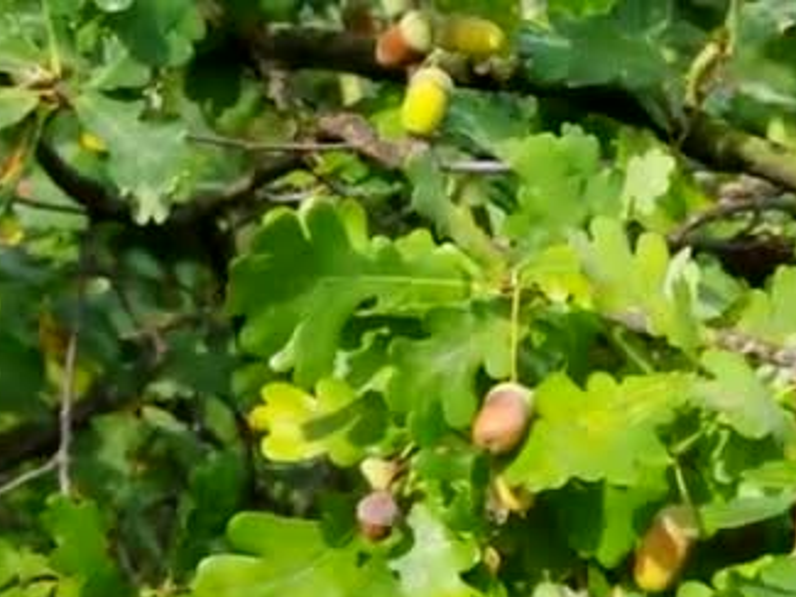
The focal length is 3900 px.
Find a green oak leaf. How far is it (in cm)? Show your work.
Pixel: (331, 282)
Opposite edges: (229, 307), (461, 255)
Span in the image = sqrt((461 - 229)^2 + (307 - 255)^2) = 238 px
True span ≈ 6.8 cm
Depth = focal length * true span / span in the image = 3900 * 6.8 / 238 = 111.4 cm
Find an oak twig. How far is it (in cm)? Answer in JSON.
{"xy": [584, 99], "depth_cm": 138.2}
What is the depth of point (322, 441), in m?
1.145
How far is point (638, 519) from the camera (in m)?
1.102
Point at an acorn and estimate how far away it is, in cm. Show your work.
Pixel: (664, 549)
Opposite edges: (645, 590), (687, 507)
Span in the image = sqrt((687 - 645)^2 + (590 - 507)^2) = 93 px
True span ≈ 2.6 cm
Depth = focal length * true span / span in the image = 3900 * 2.6 / 93 = 109.0 cm
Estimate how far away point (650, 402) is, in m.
1.076
